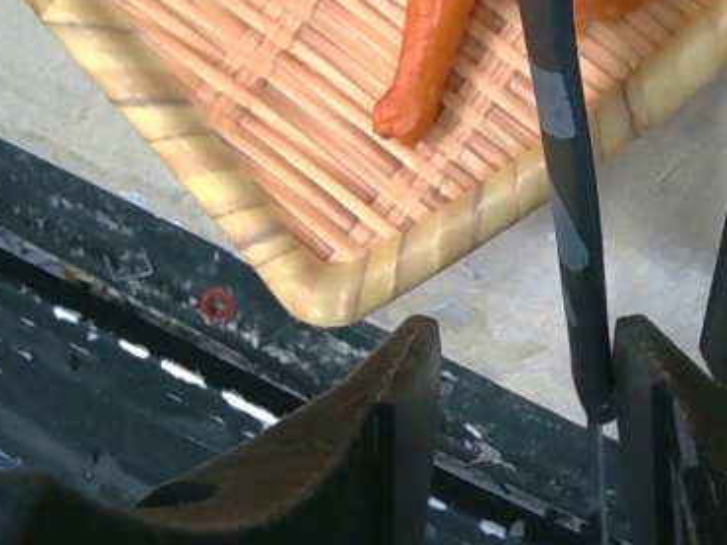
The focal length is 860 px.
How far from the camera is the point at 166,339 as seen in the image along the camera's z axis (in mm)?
245

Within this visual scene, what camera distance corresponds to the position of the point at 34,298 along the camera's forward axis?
0.826 ft

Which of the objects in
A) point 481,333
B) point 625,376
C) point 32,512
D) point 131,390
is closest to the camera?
point 32,512

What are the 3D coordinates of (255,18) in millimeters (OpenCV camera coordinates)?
(-20, -49, 168)

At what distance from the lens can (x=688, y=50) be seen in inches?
5.34

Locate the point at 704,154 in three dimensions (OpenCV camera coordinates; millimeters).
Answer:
(69, -24, 164)

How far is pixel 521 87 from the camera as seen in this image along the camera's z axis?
15.4 centimetres

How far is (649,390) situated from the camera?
0.107 metres

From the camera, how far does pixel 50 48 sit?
0.217m

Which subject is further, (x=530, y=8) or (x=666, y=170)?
(x=666, y=170)

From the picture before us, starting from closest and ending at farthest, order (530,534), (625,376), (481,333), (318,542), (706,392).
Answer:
(318,542)
(706,392)
(625,376)
(481,333)
(530,534)

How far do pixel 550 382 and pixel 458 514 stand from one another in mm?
48

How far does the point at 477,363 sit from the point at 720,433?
0.120 metres

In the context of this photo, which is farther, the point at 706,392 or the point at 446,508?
the point at 446,508

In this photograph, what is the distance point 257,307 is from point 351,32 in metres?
0.091

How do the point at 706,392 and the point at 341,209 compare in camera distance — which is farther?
the point at 341,209

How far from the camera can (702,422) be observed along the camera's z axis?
0.092 metres

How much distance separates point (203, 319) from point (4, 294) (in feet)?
0.184

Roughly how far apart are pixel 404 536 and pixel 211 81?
0.099m

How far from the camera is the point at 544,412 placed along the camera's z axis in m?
0.208

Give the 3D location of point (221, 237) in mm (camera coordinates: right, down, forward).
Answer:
(-34, -9, 224)

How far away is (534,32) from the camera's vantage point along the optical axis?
0.113 meters

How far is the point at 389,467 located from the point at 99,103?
148 millimetres
